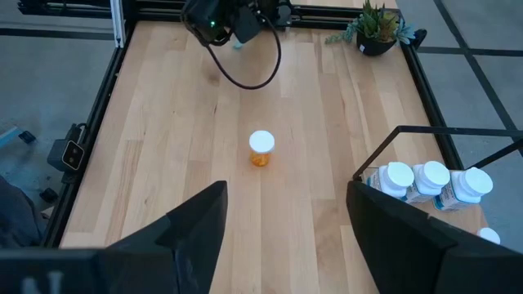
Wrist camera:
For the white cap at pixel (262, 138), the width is 0.04 m.
